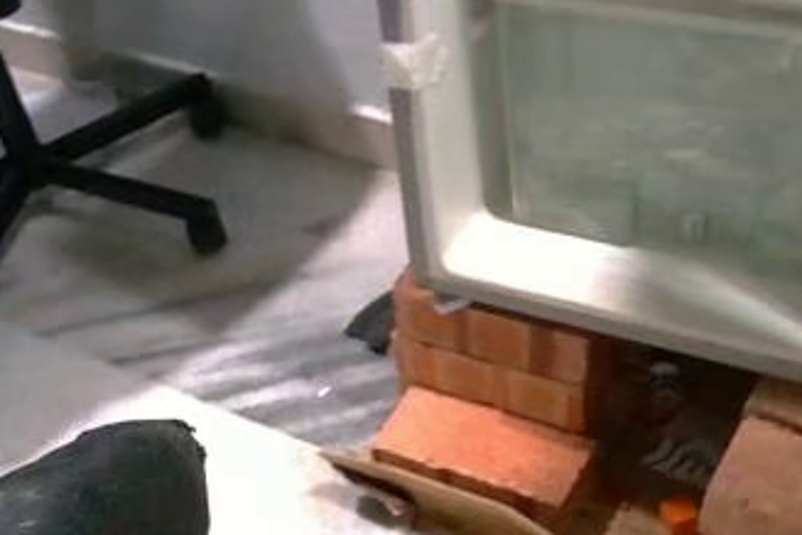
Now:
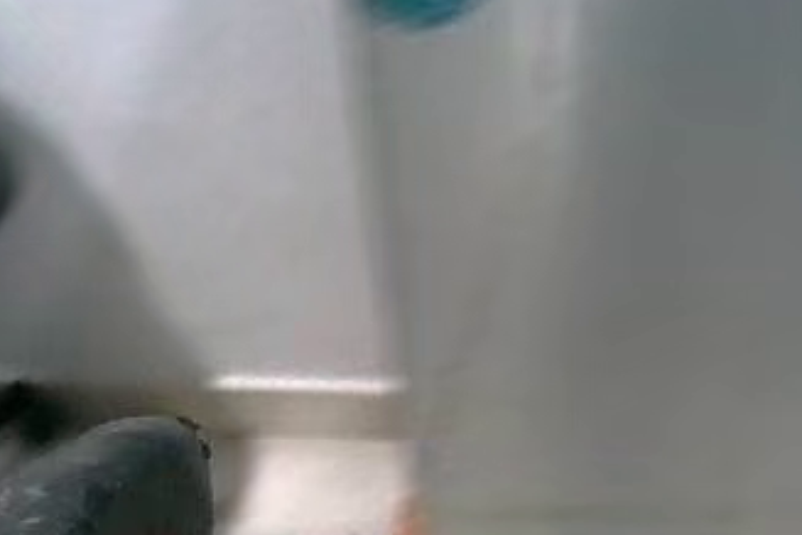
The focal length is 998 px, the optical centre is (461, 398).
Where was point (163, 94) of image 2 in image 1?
out of view
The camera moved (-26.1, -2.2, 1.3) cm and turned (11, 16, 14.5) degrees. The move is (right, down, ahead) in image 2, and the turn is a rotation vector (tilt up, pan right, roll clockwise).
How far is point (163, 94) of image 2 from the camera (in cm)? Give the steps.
In image 1: out of view, so can't triangulate
Depth ≈ 106.3 cm
